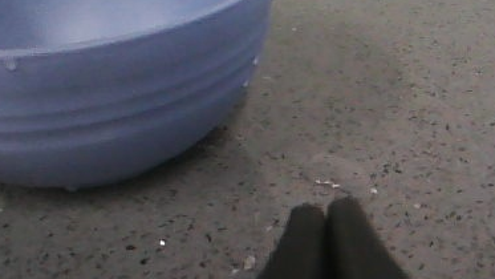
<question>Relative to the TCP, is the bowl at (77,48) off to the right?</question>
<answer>No</answer>
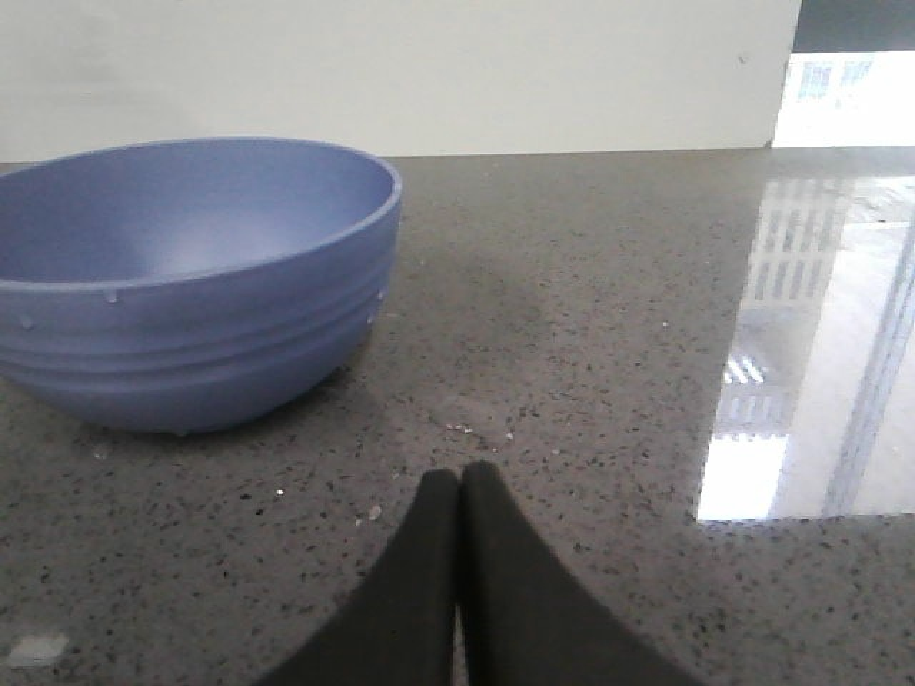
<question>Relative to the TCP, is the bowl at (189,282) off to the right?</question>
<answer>No</answer>
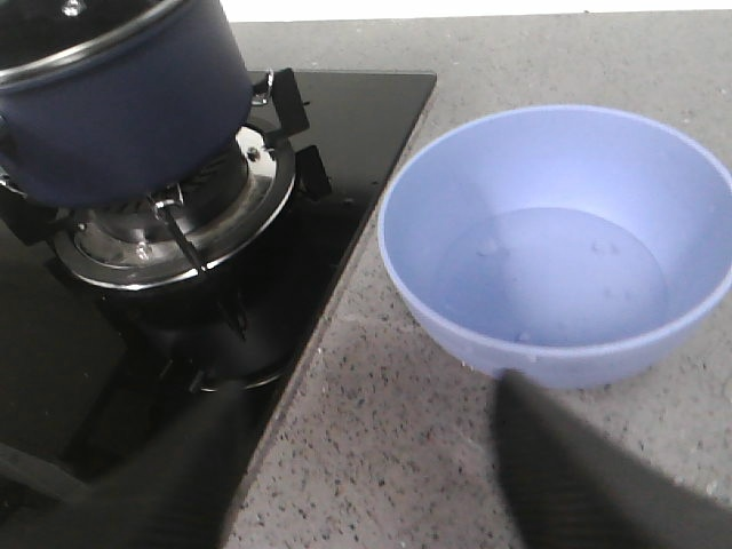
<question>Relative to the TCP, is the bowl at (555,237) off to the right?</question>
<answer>Yes</answer>
